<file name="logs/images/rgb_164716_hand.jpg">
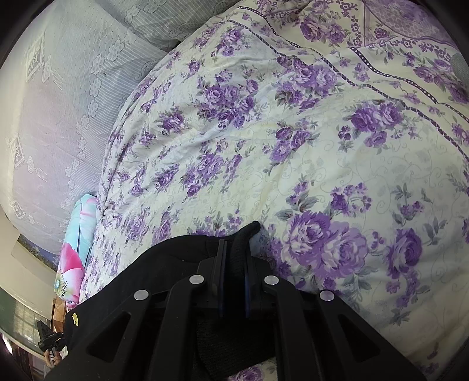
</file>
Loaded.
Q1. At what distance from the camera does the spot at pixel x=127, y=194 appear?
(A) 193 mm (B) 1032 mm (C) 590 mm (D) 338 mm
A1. (D) 338 mm

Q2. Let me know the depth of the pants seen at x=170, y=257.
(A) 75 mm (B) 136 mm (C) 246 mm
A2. (B) 136 mm

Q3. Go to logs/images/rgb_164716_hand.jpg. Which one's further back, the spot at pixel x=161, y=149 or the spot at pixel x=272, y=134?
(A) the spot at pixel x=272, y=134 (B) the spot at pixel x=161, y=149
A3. (B) the spot at pixel x=161, y=149

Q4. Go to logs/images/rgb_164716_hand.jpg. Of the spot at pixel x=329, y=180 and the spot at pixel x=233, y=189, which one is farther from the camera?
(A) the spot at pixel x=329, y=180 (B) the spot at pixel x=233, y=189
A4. (B) the spot at pixel x=233, y=189

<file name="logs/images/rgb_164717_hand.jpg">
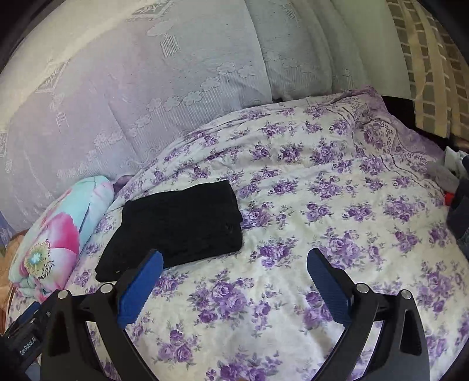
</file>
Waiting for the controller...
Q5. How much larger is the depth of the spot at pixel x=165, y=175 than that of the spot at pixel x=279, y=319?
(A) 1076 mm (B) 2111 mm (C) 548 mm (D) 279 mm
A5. (D) 279 mm

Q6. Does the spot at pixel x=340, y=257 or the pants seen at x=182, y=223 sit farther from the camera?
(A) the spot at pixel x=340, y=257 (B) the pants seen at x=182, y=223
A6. (B) the pants seen at x=182, y=223

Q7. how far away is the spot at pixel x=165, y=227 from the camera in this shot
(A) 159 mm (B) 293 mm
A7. (B) 293 mm

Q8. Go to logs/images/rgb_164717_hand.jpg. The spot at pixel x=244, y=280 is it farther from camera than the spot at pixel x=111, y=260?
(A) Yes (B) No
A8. (B) No

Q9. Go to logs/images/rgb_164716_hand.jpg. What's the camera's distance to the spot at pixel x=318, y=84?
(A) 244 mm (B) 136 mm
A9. (B) 136 mm

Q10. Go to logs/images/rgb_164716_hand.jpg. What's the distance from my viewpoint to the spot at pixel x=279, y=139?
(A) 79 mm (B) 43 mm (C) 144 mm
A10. (C) 144 mm

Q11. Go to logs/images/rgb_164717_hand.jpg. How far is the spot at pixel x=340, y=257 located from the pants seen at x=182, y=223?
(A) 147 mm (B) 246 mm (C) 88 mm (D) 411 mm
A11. (B) 246 mm

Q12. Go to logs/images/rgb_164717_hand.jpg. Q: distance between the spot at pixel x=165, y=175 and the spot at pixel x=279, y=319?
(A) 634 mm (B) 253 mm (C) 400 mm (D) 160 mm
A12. (C) 400 mm

